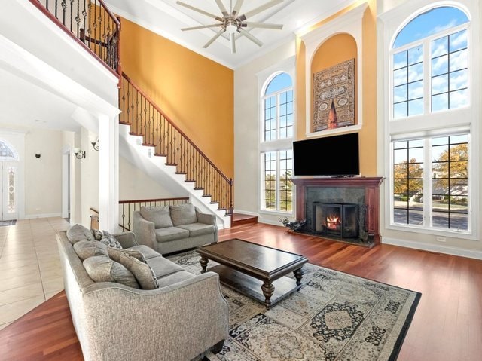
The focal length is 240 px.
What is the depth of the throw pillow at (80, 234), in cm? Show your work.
Edge pixels: (66, 236), (92, 231)
True span ≈ 26.8 cm
Apparent span = √((92 - 66)² + (236 - 231)²) = 26 px
Distance from the camera = focal length · true span / apparent span = 240 · 26.8 / 26 = 247.4 cm
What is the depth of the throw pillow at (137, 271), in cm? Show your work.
Edge pixels: (119, 251), (152, 290)
True span ≈ 37.6 cm
Apparent span = √((152 - 119)² + (290 - 251)²) = 51 px
Distance from the camera = focal length · true span / apparent span = 240 · 37.6 / 51 = 176.9 cm
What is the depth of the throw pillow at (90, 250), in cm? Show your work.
Edge pixels: (75, 251), (106, 246)
True span ≈ 26.2 cm
Apparent span = √((106 - 75)² + (251 - 246)²) = 31 px
Distance from the camera = focal length · true span / apparent span = 240 · 26.2 / 31 = 202.8 cm
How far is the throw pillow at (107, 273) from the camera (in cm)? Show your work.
Edge pixels: (82, 262), (139, 288)
True span ≈ 42.2 cm
Apparent span = √((139 - 82)² + (288 - 262)²) = 63 px
Distance from the camera = focal length · true span / apparent span = 240 · 42.2 / 63 = 160.8 cm
